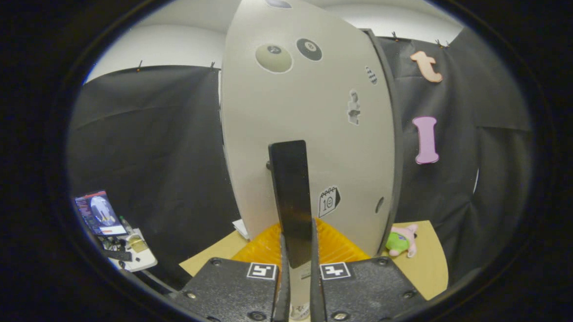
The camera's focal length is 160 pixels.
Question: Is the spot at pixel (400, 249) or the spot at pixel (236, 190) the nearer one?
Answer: The spot at pixel (236, 190).

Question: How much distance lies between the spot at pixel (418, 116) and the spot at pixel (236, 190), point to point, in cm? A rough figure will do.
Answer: About 99 centimetres.

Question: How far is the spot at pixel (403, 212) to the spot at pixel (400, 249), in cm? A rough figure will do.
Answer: About 47 centimetres.

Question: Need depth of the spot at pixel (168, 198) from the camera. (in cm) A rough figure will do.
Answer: About 87 centimetres.

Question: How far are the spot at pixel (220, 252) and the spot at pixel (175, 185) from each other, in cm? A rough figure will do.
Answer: About 61 centimetres.

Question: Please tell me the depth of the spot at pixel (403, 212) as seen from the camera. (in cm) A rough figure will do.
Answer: About 79 centimetres.

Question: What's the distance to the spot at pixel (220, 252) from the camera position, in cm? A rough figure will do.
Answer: About 65 centimetres.

